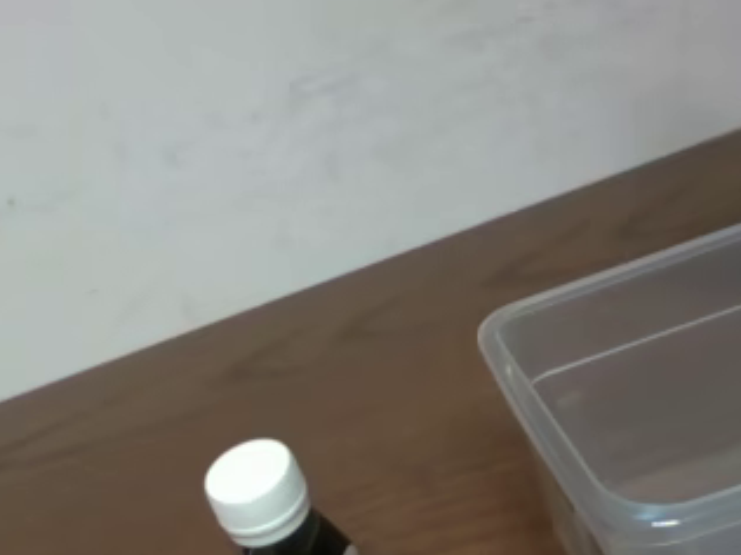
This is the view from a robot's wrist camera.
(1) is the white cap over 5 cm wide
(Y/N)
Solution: N
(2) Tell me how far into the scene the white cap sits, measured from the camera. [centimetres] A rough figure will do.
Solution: 24 cm
